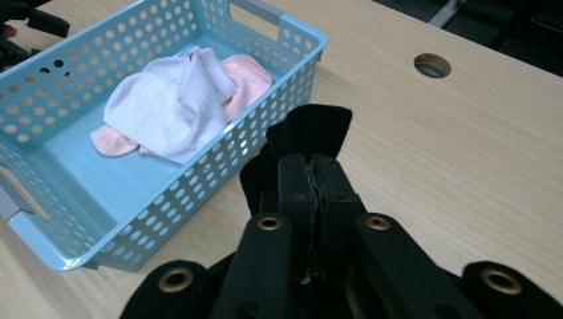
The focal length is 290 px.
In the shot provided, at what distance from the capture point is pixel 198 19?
39.2 cm

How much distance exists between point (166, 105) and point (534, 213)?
0.398 metres

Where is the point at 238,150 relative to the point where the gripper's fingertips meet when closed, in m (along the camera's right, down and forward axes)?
(-0.049, -0.014, 0.163)

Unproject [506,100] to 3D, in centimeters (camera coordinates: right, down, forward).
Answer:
(28.2, -7.3, 35.8)

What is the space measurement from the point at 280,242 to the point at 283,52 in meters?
0.307

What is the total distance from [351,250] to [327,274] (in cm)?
1.0

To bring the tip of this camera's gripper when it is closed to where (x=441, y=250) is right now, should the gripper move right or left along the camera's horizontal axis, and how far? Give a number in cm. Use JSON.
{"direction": "right", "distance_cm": 14.0}

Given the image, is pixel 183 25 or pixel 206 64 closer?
pixel 206 64

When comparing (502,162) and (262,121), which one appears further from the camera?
(502,162)

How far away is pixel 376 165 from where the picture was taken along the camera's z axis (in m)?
0.310

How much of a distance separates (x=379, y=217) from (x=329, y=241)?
1.5cm

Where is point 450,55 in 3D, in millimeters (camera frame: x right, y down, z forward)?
(237, -145, 400)

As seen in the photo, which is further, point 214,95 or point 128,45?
point 128,45

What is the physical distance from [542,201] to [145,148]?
1.355 ft

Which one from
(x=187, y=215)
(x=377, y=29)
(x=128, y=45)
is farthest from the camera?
(x=377, y=29)

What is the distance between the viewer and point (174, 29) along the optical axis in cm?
37.5

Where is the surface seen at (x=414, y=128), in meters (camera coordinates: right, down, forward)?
(0.156, -0.036, 0.336)

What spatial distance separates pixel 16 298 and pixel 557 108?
600 mm

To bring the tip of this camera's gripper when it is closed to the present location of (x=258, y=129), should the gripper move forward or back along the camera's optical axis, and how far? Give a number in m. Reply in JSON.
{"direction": "forward", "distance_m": 0.172}

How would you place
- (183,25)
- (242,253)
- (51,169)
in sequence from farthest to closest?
1. (183,25)
2. (51,169)
3. (242,253)

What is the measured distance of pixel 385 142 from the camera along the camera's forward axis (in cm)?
32.6

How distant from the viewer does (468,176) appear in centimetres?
30.5

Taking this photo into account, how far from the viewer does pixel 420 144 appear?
0.324 m

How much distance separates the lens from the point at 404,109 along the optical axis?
350 mm

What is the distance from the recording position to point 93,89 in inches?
13.06

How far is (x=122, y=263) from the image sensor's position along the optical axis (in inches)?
8.89

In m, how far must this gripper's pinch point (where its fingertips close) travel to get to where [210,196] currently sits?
0.192
